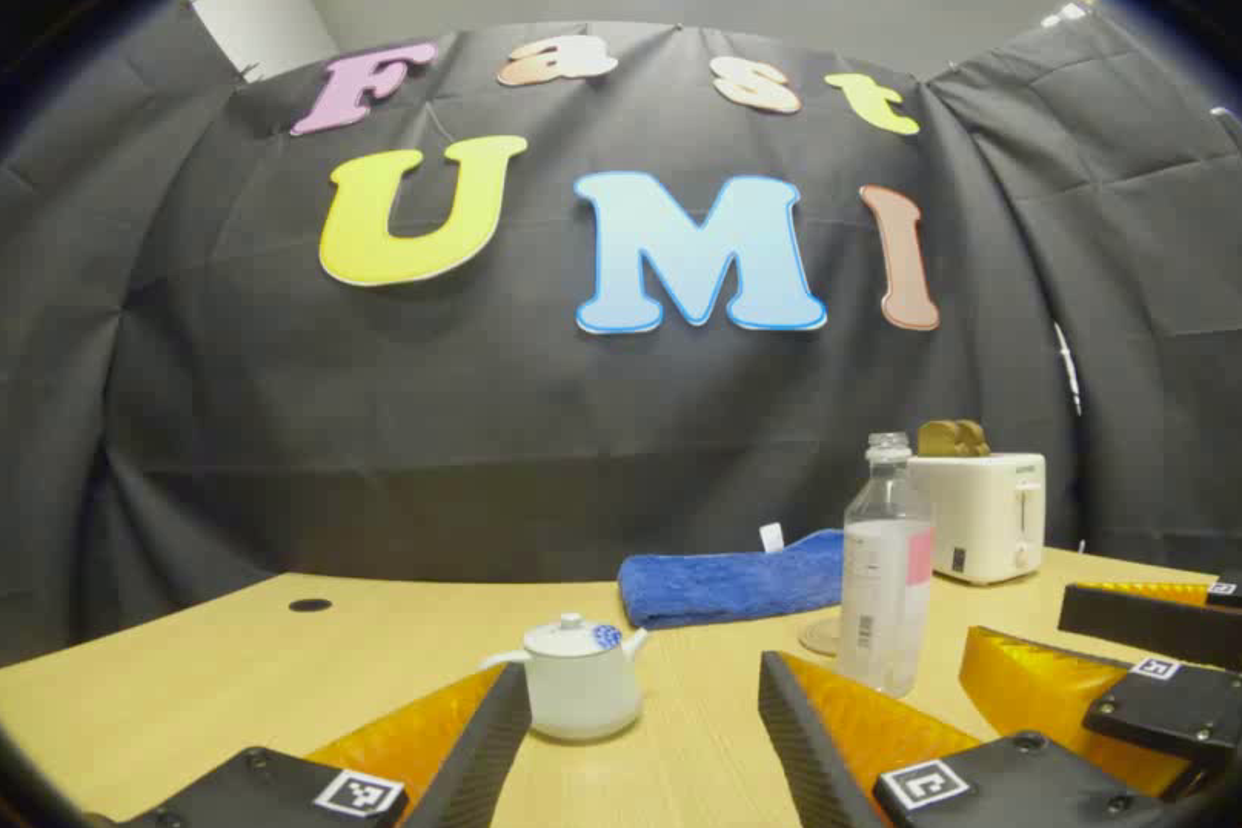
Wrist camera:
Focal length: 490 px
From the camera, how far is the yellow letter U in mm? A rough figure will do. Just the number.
626
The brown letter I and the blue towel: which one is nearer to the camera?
blue towel
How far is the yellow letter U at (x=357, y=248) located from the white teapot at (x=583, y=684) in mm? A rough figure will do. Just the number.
762
